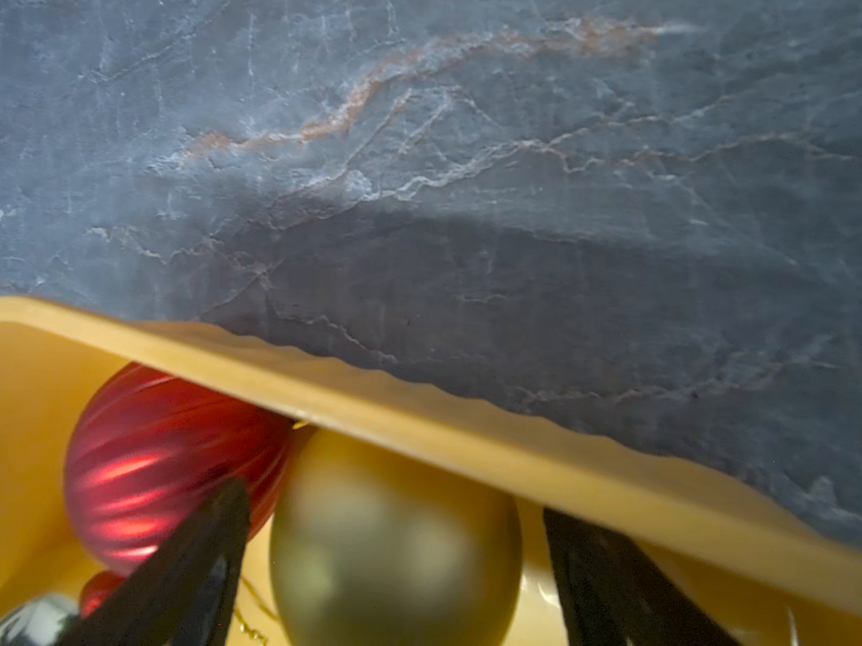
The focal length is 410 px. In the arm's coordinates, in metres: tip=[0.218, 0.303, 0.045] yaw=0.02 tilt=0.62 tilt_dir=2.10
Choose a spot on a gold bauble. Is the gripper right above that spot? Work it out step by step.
Gold bauble: at (394, 550)
Spot straight below the gripper: (396, 505)
Offset right in the picture ≈ 0.004 m
Offset up in the picture ≈ -0.002 m
Picture right, in the arm's axes = (cos(yaw), sin(yaw)) = (cos(0.02), sin(0.02)) = (1.000, 0.020)
Picture up, in the arm's axes = (-sin(yaw), cos(yaw)) = (-0.020, 1.000)
Move = offset right · picture right + offset up · picture up = 0.004 · (1.000, 0.020) + (-0.002) · (-0.020, 1.000) = (0.004, -0.002) m
New position = tip + move = (0.218, 0.303) + (0.004, -0.002) = (0.222, 0.301) m
Length of the move = √(0.004² + (-0.002)²) = 0.004 m
Lined up (within 0.02 m)? 0.004 < 0.02, so yes
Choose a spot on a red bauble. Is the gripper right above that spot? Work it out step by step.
Red bauble: at (161, 461)
Spot straight below the gripper: (396, 505)
Offset right in the picture ≈ -0.050 m
Offset up in the picture ≈ 0.010 m
Picture right, in the arm's axes = (cos(yaw), sin(yaw)) = (cos(0.02), sin(0.02)) = (1.000, 0.020)
Picture up, in the arm's axes = (-sin(yaw), cos(yaw)) = (-0.020, 1.000)
Move = offset right · picture right + offset up · picture up = -0.050 · (1.000, 0.020) + 0.010 · (-0.020, 1.000) = (-0.050, 0.009) m
New position = tip + move = (0.218, 0.303) + (-0.050, 0.009) = (0.168, 0.312) m
Length of the move = √((-0.050)² + 0.009²) = 0.051 m
Lined up (within 0.02 m)? 0.051 ≥ 0.02, so no
